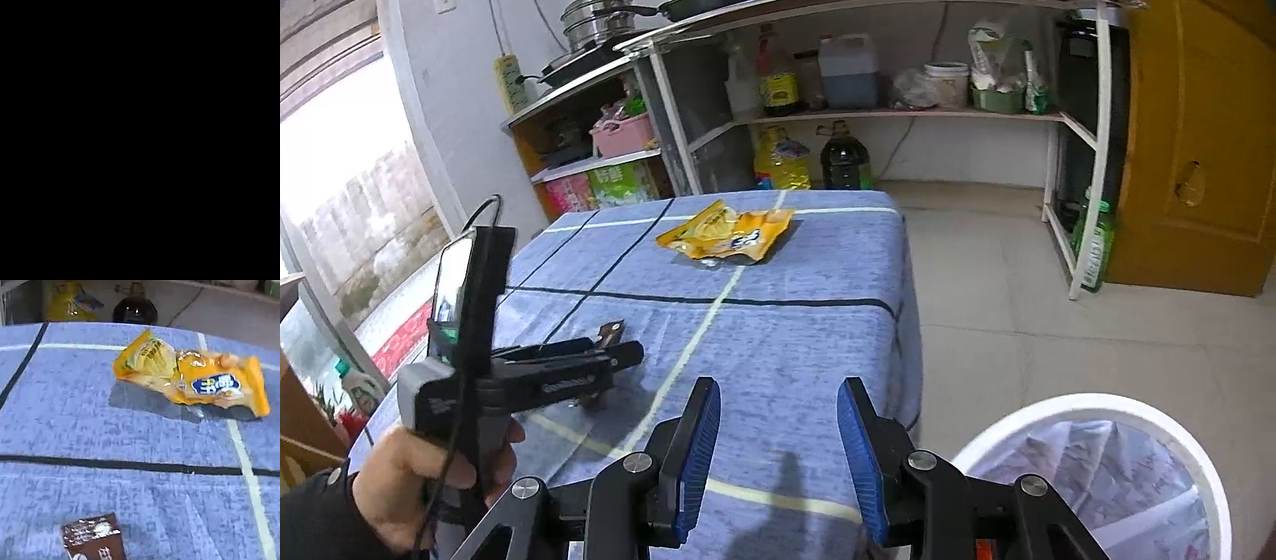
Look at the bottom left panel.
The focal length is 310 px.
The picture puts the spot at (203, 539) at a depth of 5.3 inches.
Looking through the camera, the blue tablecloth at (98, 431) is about 7.6 inches away.
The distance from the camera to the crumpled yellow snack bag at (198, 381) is 9.6 inches.
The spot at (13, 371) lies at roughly 9.8 inches from the camera.
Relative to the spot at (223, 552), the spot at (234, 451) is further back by 2.3 inches.
